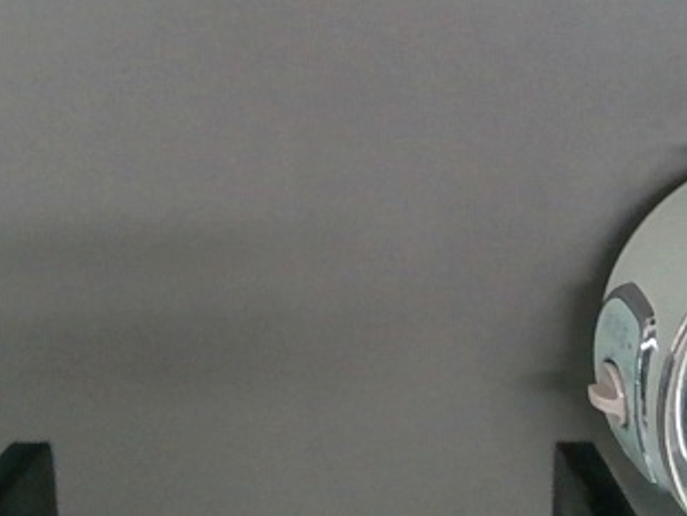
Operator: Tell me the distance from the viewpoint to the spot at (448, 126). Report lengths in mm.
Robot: 560 mm
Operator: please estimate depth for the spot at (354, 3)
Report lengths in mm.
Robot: 536 mm
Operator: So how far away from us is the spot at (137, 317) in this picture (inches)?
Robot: 23.8 in
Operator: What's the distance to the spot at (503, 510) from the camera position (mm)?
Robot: 648 mm
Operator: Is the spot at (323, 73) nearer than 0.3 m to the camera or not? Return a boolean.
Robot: false
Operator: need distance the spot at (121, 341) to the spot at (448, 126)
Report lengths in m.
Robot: 0.275 m
